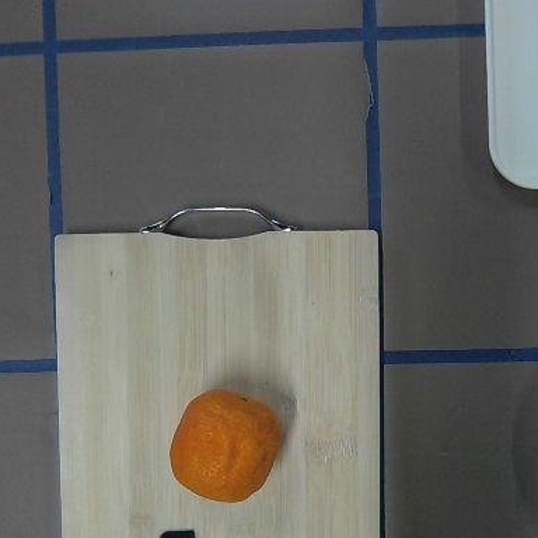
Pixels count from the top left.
Measured across, the orange at pixel <229, 437> comes to 6.8cm.
In camera coordinates, the orange at pixel <229, 437> has a depth of 42.7cm.
